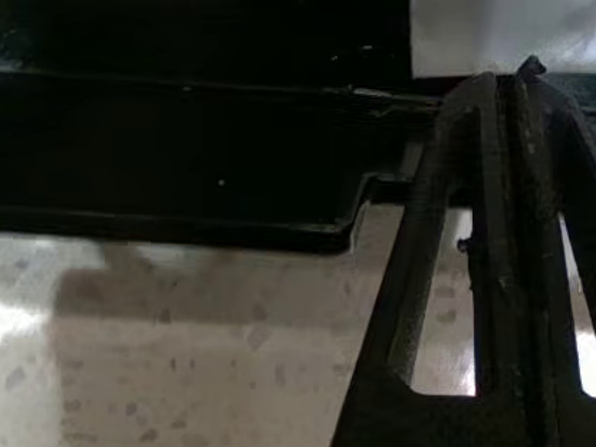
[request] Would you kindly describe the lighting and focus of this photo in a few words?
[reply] Dim and slightly blurry, with bright reflections.
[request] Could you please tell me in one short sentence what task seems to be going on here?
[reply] The gripper seems to be close to a large, dark, glossy object, though the exact task isn't clear.
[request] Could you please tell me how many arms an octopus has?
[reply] Eight arms.
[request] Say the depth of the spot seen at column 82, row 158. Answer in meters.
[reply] About 0.135 meters
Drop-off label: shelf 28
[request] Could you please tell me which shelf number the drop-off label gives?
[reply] The drop-off label gives shelf 28.
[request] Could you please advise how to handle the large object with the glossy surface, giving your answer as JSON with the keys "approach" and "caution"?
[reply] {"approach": "move in slowly and make gentle contact", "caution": "avoid scratching the shiny surface or bumping its edges"}
